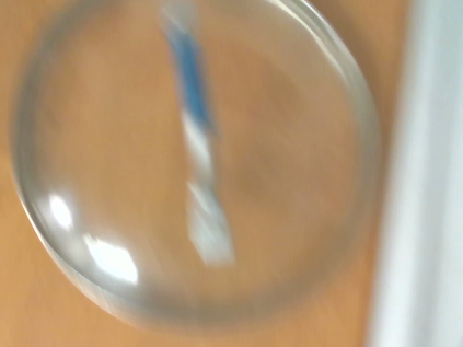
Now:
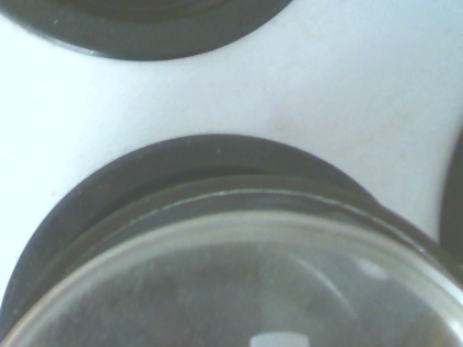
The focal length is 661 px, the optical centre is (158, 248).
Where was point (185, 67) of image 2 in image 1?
out of view
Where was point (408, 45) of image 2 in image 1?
out of view
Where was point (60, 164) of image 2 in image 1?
out of view
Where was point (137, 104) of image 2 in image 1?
out of view
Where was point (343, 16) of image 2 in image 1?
out of view
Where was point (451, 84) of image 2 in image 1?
out of view
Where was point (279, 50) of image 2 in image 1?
out of view
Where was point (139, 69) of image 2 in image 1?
out of view
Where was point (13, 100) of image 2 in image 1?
out of view
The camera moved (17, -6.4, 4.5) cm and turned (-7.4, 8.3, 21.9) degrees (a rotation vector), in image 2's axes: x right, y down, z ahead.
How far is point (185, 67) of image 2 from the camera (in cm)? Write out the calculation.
In image 1: out of view, so can't triangulate
Estimated depth ≈ 27.3 cm
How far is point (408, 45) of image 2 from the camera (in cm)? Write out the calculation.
In image 1: out of view, so can't triangulate
Estimated depth ≈ 28.5 cm
